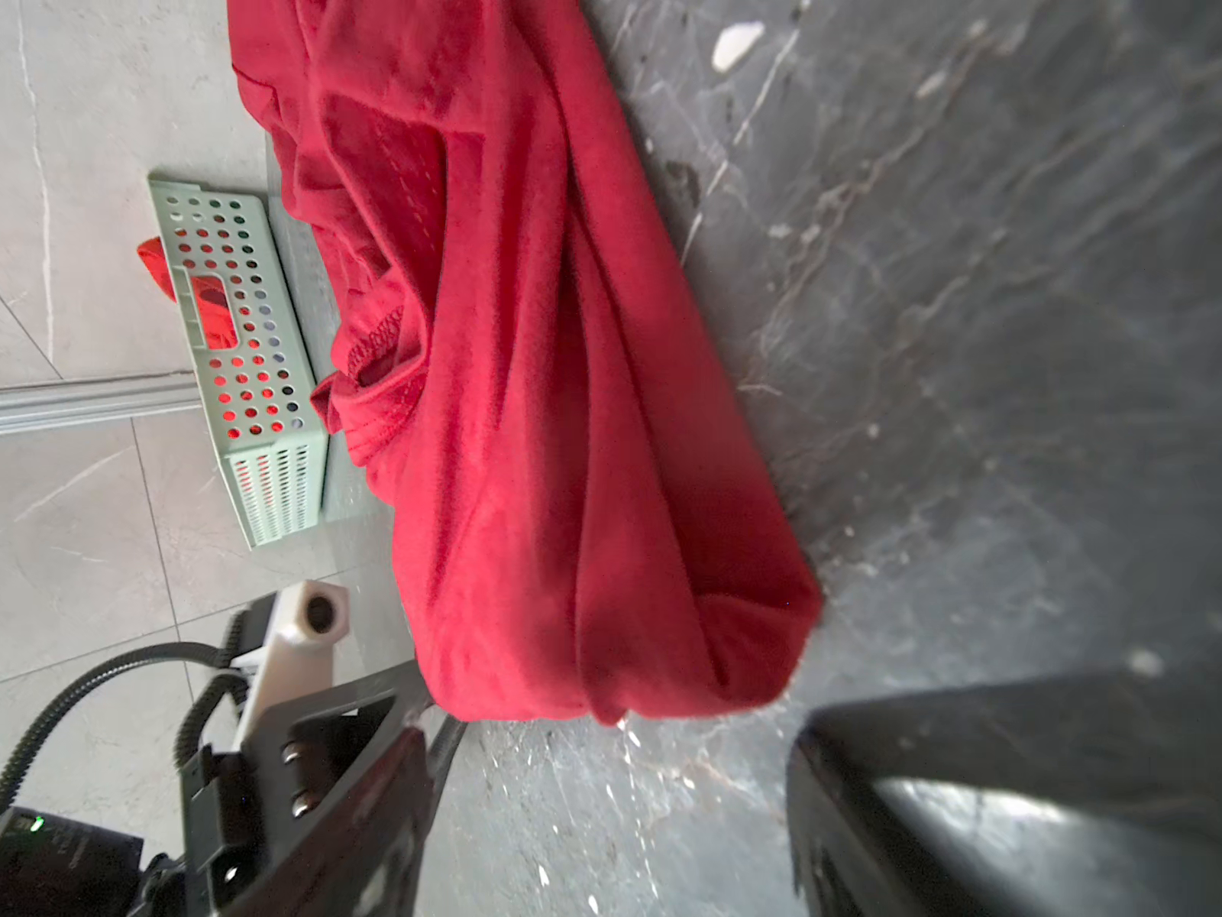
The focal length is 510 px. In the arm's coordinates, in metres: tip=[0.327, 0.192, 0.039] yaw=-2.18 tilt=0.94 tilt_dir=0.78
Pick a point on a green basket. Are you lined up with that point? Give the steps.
Green basket: pixel (269, 437)
Going straight down, the gripper lands at: (714, 683)
Offset right in the picture ≈ -0.432 m
Offset up in the picture ≈ -0.038 m (measured parallel to the ground, though from here the point appears above the landing spot)
Picture right, in the arm's axes = (cos(yaw), sin(yaw)) = (cos(-2.18), sin(-2.18)) = (-0.572, -0.820)
Picture up, in the arm's axes = (-sin(yaw), cos(yaw)) = (0.820, -0.572)
Move = offset right * picture right + offset up * picture up = -0.432 * (-0.572, -0.820) + (-0.038) * (0.820, -0.572) = (0.216, 0.376) m
New position = tip + move = (0.327, 0.192) + (0.216, 0.376) = (0.543, 0.568) m
Length of the move = sqrt(0.216^2 + 0.376^2) = 0.434 m
Lined up (within 0.02 m)? 0.434 >= 0.02, so no
